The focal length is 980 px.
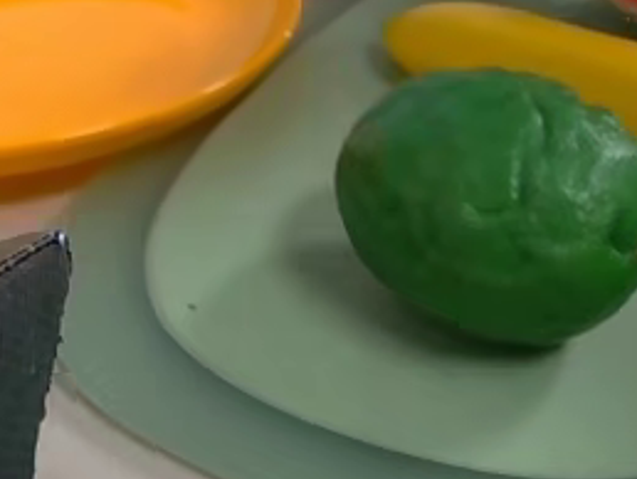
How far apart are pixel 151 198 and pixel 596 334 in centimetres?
11.4

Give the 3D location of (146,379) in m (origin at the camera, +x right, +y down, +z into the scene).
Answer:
(-0.035, 0.028, 0.199)

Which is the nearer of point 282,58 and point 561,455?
point 561,455

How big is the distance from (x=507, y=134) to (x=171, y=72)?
0.493 feet

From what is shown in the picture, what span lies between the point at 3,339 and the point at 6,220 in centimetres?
16.9

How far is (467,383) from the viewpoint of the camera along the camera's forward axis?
0.193m

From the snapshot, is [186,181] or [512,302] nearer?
[512,302]

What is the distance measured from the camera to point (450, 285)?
7.17 inches

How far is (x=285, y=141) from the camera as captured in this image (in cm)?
26.9

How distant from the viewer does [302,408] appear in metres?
0.189

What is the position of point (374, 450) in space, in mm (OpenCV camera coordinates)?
(10, 39, 182)

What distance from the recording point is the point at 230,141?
26.9 cm

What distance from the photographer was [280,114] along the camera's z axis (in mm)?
283

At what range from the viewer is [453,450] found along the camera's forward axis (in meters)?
0.179

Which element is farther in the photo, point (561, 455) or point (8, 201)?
point (8, 201)

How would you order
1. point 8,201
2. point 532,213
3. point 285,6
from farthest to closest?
point 285,6
point 8,201
point 532,213

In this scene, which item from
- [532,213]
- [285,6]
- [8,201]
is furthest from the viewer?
[285,6]

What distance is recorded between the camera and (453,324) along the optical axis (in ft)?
0.633

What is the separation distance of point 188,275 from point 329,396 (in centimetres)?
4.9

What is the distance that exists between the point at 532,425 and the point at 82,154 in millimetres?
133

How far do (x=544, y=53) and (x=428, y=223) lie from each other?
0.101 m

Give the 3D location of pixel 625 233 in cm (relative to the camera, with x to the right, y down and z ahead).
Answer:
(5.5, -0.1, 17.5)

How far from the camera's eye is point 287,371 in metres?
0.197
